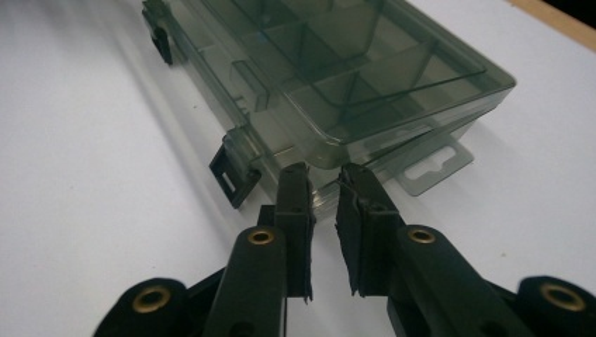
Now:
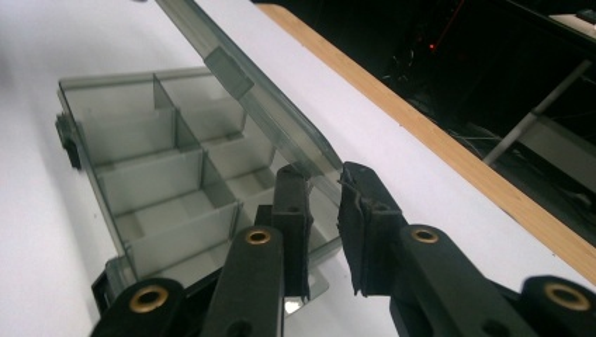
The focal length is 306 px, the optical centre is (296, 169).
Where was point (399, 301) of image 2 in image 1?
on the gripper
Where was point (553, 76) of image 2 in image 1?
out of view
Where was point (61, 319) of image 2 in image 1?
[185, 197]
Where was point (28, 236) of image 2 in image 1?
[139, 126]
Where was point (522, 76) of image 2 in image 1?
out of view
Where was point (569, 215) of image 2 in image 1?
out of view
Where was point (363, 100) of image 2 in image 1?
out of view
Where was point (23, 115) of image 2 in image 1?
[108, 20]
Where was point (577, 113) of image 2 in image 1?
out of view
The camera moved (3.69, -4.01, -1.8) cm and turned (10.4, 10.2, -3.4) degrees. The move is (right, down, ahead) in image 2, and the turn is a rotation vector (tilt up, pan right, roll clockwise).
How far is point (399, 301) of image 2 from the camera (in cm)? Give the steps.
Same point in image 1: it moves with the camera, so can't triangulate
Estimated depth: about 7.2 cm
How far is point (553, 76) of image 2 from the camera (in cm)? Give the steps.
Same point in image 1: out of view, so can't triangulate
Estimated depth: about 129.3 cm
